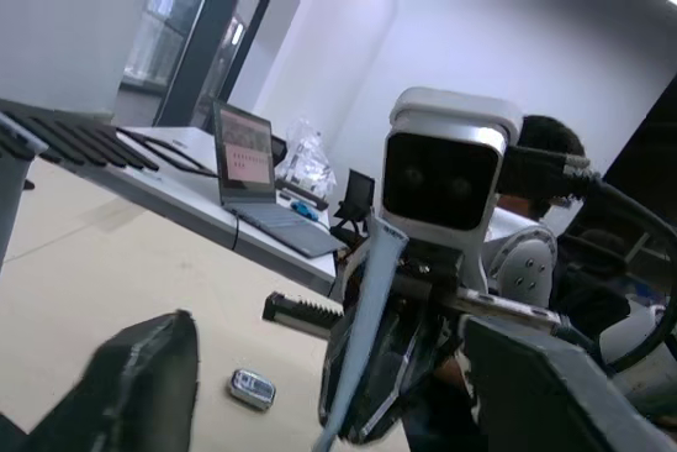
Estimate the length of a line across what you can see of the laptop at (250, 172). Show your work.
Real size ~ 31.8 cm
Opposite edges: (213, 111), (301, 254)
Size in pixels = sqrt((301 - 213)**2 + (254 - 111)**2) = 168 px
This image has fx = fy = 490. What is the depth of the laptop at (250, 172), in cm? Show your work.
Depth = focal length * real size / size in pixels = 490 * 31.8 / 168 = 92.8 cm
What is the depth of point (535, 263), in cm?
27.0
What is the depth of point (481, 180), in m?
0.152
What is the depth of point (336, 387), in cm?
13.0
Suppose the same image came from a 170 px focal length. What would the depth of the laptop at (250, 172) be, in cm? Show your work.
Depth = focal length * real size / size in pixels = 170 * 31.8 / 168 = 32.2 cm
